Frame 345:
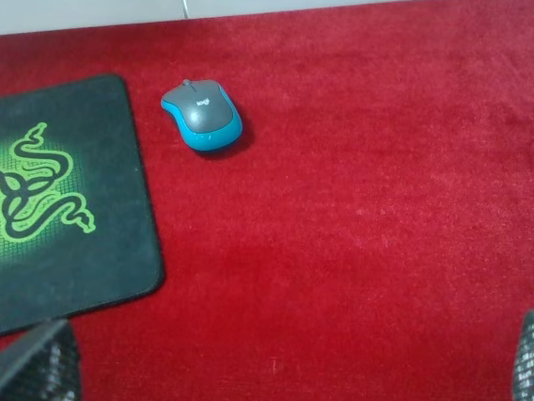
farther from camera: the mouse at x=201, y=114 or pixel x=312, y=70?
pixel x=312, y=70
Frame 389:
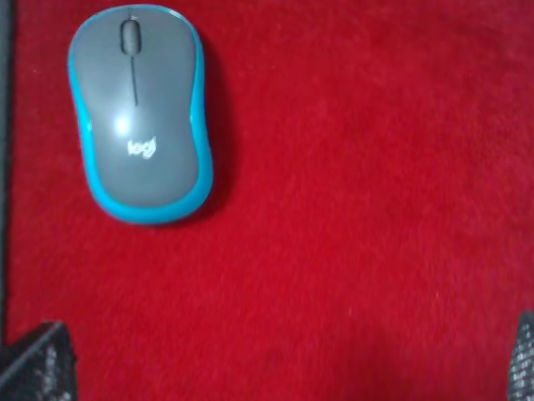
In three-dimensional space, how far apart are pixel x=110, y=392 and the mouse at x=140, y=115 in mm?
129
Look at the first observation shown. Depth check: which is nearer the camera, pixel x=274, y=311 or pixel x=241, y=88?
pixel x=274, y=311
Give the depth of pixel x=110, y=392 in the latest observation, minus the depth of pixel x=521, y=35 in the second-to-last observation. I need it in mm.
-273
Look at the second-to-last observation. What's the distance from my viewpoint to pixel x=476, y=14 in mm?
567
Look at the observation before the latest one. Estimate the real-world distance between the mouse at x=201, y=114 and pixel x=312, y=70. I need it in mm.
133
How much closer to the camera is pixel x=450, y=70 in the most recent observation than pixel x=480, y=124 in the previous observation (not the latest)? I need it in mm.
189
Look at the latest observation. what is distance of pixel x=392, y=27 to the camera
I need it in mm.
280
